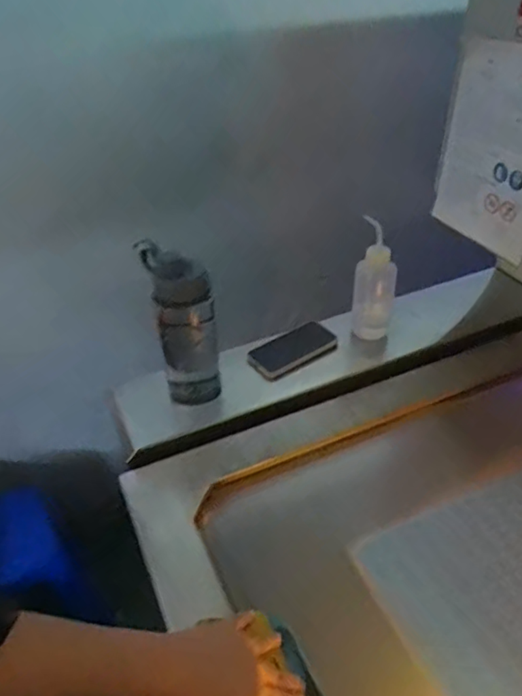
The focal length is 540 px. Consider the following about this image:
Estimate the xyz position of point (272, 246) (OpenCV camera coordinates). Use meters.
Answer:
(0.030, -0.276, 1.459)

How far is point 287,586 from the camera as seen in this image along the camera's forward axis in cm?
79.4

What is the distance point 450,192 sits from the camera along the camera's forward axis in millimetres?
909

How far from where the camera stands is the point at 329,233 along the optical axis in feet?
4.991

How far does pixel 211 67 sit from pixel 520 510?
97.4cm

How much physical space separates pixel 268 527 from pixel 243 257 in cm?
83.4

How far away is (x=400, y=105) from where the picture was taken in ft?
4.633

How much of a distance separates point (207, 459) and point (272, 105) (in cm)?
86.9

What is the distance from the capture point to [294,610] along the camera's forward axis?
0.785 meters

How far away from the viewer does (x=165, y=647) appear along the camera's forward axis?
48.3 centimetres

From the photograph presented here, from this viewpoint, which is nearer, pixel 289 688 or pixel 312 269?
pixel 289 688

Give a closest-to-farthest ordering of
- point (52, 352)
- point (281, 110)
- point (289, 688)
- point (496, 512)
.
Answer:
1. point (289, 688)
2. point (496, 512)
3. point (281, 110)
4. point (52, 352)

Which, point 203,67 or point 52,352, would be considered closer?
point 203,67

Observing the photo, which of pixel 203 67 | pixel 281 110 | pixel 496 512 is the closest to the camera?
pixel 496 512

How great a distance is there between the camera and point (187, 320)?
796mm

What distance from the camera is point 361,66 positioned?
1.316 metres

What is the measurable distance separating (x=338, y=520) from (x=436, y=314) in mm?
529

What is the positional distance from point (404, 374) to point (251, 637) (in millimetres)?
527

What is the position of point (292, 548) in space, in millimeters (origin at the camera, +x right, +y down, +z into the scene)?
(47, 301, 806)

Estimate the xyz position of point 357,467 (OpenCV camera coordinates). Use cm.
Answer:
(15.2, 18.7, 84.2)

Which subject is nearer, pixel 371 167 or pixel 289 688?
pixel 289 688

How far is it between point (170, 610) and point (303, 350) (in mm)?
461

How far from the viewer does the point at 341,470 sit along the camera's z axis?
32.97 inches
